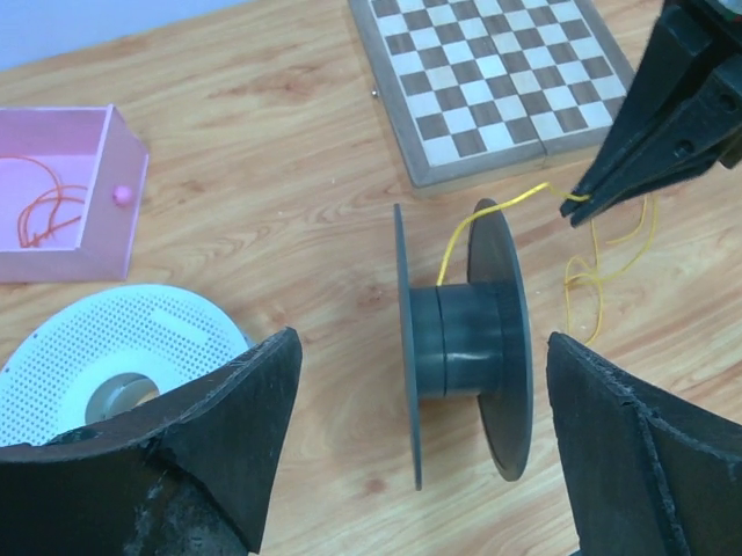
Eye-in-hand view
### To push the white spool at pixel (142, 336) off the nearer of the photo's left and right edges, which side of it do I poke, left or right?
right

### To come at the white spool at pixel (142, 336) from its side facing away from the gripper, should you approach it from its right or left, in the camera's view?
left

